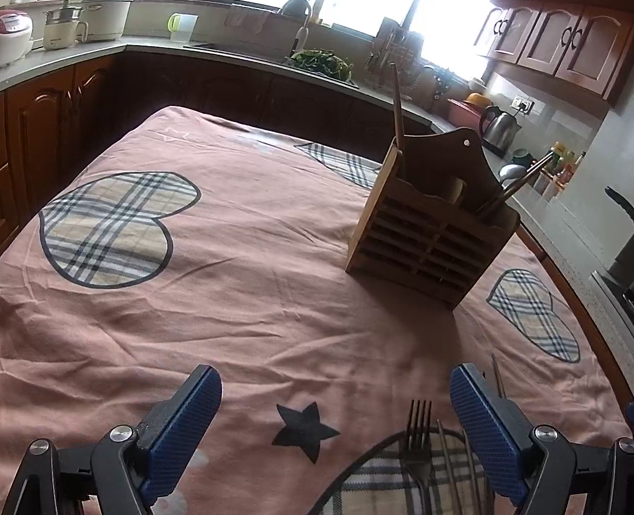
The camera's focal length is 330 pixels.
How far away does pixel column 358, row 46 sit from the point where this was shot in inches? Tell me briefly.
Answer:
Roughly 61.0 in.
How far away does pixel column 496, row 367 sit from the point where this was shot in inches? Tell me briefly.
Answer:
Roughly 11.7 in.
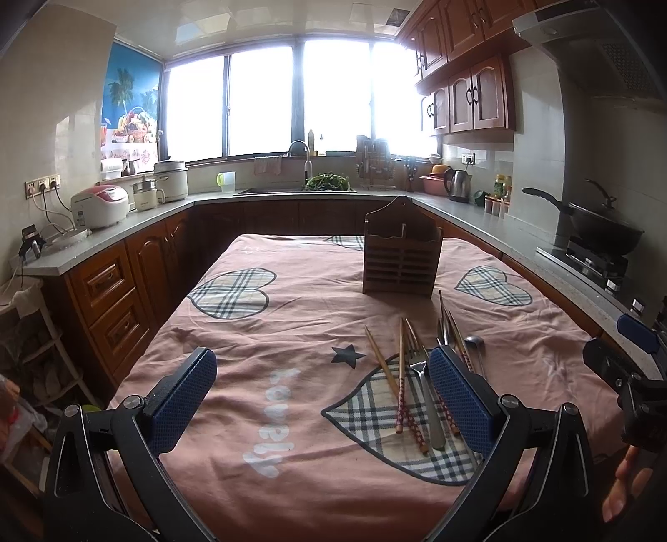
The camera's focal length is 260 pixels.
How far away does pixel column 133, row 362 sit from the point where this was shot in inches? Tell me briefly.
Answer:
Roughly 35.2 in.
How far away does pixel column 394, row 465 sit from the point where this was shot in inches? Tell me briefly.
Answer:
Roughly 7.1 in.
